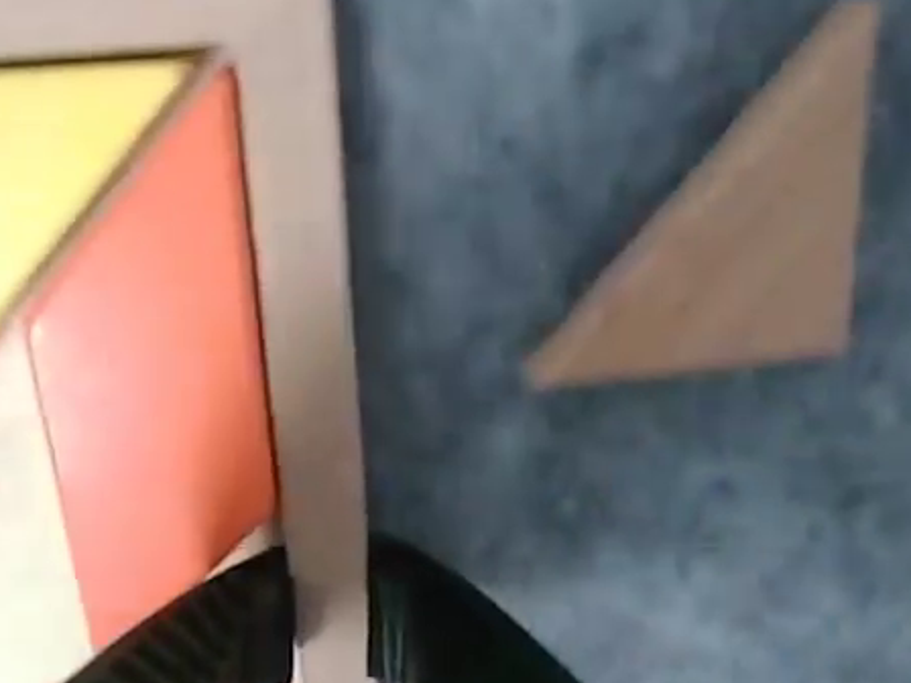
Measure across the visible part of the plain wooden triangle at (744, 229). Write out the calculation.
Actual span ≈ 2.2 cm
Edges: (686, 179), (851, 320)
Span in the image = sqrt((851 - 686)^2 + (320 - 179)^2) = 217 px
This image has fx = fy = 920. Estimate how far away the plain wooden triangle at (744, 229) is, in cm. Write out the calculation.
Depth = focal length * actual span / span in the image = 920 * 2.2 / 217 = 9.3 cm
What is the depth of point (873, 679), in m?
0.12
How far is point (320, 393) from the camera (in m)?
0.10
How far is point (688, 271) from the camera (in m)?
0.09
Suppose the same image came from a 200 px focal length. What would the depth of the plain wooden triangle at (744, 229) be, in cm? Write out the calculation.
Depth = focal length * actual span / span in the image = 200 * 2.2 / 217 = 2.0 cm
